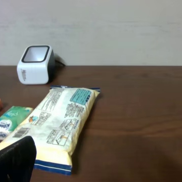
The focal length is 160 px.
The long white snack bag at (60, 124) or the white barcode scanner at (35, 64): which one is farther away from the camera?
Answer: The white barcode scanner
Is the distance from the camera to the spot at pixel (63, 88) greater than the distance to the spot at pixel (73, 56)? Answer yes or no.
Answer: No
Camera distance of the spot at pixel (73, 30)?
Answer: Roughly 56.3 centimeters
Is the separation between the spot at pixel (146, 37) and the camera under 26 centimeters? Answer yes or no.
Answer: No
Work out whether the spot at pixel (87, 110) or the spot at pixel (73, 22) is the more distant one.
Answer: The spot at pixel (73, 22)
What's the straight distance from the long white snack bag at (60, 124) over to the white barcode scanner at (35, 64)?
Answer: Roughly 25.6 centimeters
